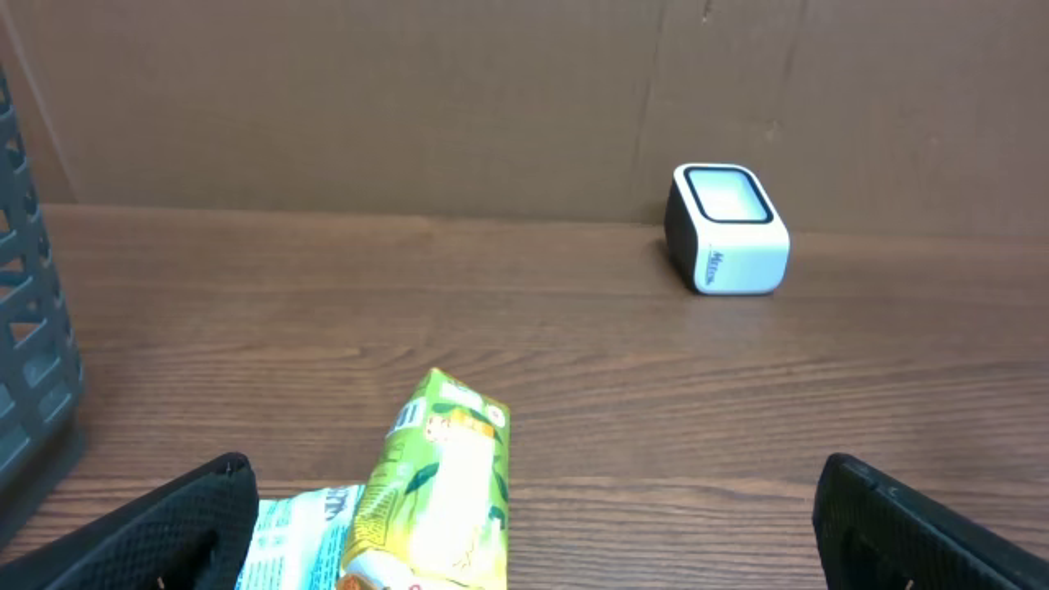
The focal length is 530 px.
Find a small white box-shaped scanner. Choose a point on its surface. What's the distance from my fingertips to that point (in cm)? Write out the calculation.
Where the fingertips would meet: pixel (520, 484), depth: about 9.5 cm
Small white box-shaped scanner: pixel (723, 223), depth: about 48.3 cm
Ahead = object depth - fingertip depth = 48.3 - 9.5 = 38.8 cm
Right of the fingertips: about 18.0 cm
Down from the fingertips: about -10.0 cm
Total distance = sqrt(ahead^2 + right^2 + down^2) = sqrt(38.8^2 + 18.0^2 + (-10.0)^2) = 43.9 cm
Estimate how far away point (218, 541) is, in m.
0.09
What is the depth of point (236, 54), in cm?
54.1
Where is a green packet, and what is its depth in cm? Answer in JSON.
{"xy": [428, 540], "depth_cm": 22.2}
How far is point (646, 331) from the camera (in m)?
0.44
